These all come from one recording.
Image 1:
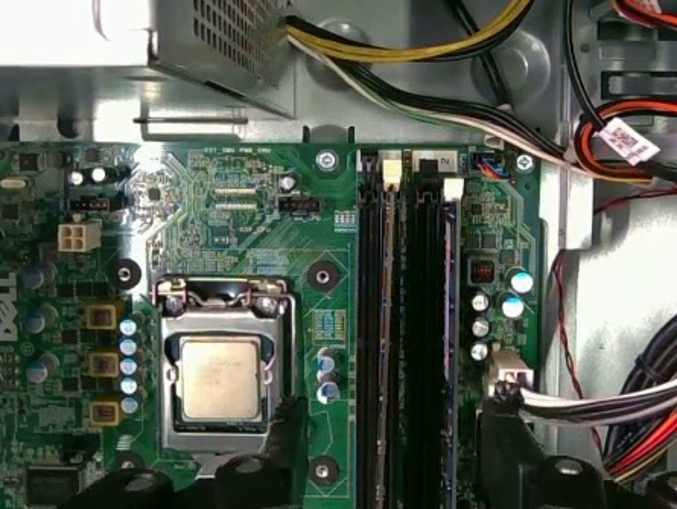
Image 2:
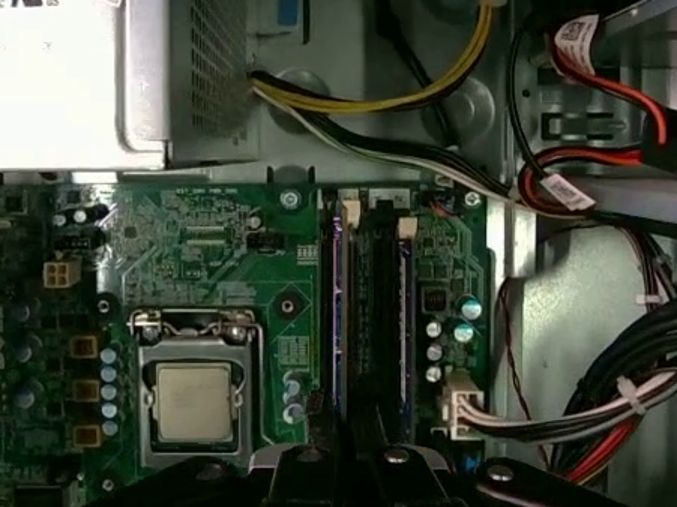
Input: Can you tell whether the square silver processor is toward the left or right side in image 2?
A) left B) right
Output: A
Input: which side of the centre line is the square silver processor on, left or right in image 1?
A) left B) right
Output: A
